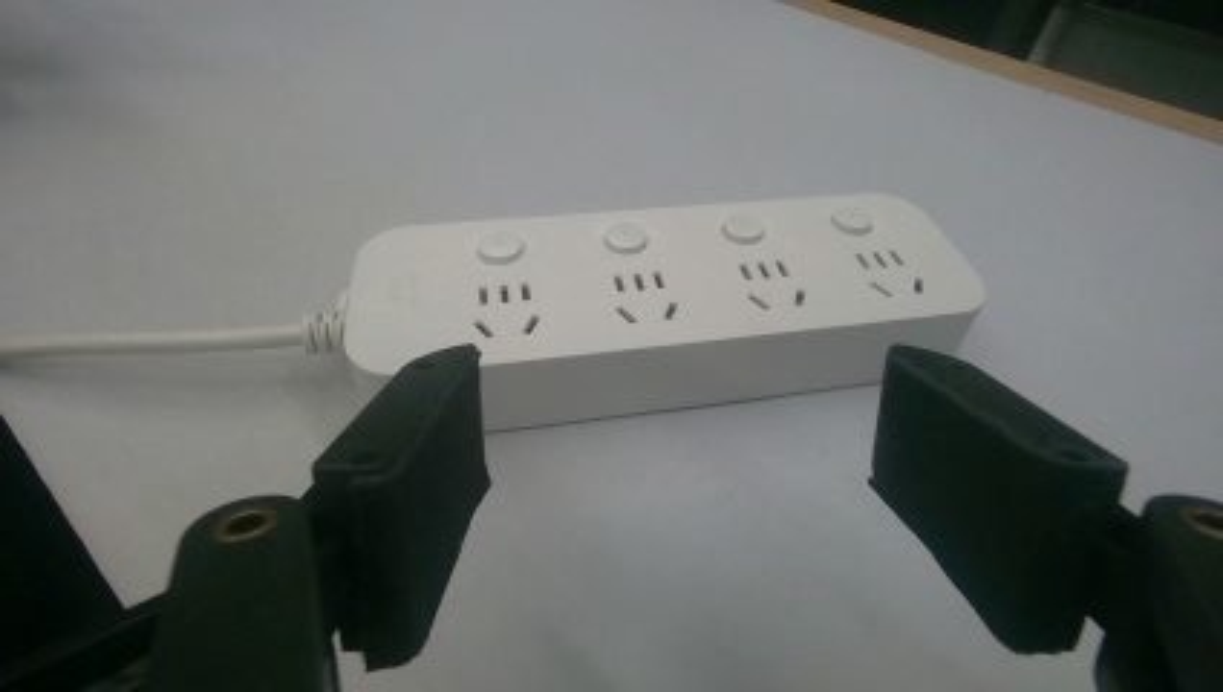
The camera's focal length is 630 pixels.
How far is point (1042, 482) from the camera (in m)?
0.069
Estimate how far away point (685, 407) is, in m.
0.201
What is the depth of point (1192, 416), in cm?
21.2
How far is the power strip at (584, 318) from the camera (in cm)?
19.4
